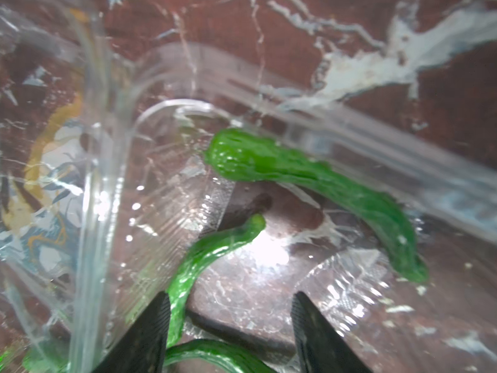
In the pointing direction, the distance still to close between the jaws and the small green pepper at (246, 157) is 0.026 meters.
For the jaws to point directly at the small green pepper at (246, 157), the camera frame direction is up.
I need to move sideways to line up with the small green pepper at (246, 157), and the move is 0.006 meters to the right.
